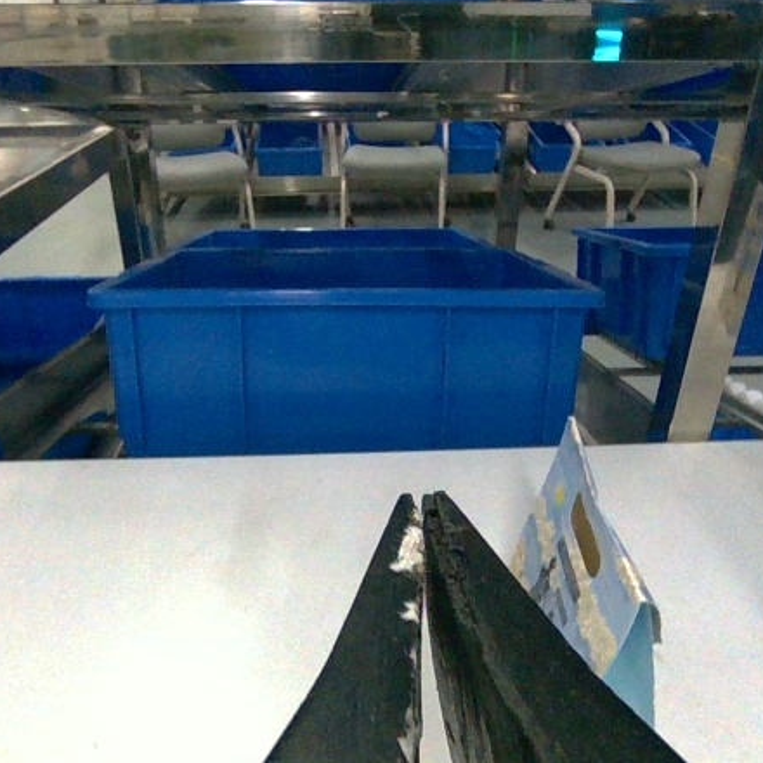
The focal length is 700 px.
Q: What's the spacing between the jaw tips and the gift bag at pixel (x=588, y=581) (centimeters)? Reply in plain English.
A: Distance from the fingertips to the gift bag at pixel (x=588, y=581): 24.3 cm.
